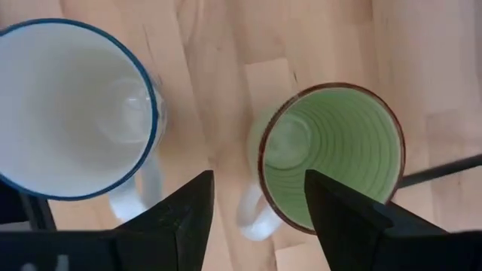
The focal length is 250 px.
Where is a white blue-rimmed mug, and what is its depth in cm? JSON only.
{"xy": [72, 105], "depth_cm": 17.2}
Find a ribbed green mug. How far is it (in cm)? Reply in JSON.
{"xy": [331, 154], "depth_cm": 20.3}
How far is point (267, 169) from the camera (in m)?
0.225
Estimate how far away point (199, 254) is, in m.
0.082
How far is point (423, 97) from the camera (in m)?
0.251
